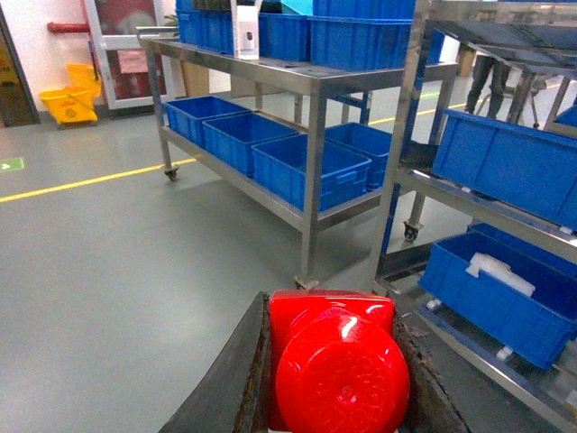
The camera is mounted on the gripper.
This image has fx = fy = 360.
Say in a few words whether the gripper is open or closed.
It looks closed.
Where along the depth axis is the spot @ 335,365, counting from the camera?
Approx. 6.9 cm.
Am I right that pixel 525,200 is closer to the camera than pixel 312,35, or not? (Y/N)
Y.
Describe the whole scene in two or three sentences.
This is an indoor space with a smooth grey floor marked by yellow lines. Metal racks on wheels hold many blue plastic bins, and something yellow stands near the wall in the background. A gripper with a rounded red part is visible at the bottom of the view.
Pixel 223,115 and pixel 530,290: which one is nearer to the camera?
Pixel 530,290.
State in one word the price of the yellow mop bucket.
Unknown
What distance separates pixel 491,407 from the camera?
Approx. 6.2 cm.
